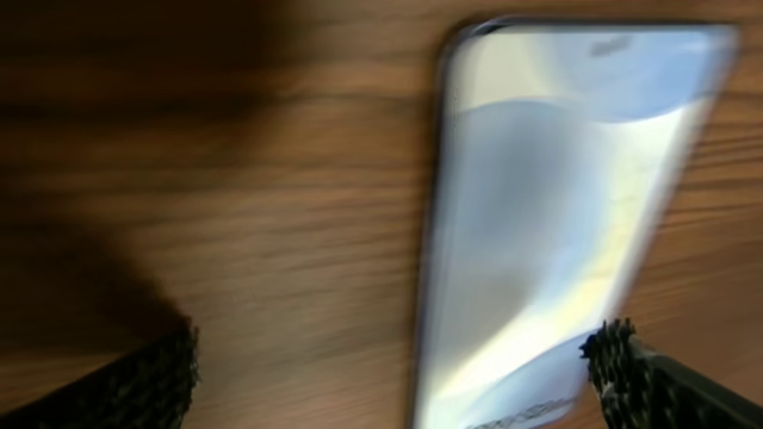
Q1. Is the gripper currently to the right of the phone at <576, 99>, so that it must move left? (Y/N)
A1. N

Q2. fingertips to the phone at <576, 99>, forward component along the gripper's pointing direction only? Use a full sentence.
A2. The approach-axis offset between the TCP and the phone at <576, 99> is 3.3 cm.

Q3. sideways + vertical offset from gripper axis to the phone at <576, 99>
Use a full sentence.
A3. To line the gripper up with the phone at <576, 99> in its own frame, it should move 5.1 cm to the right and 5.5 cm up.

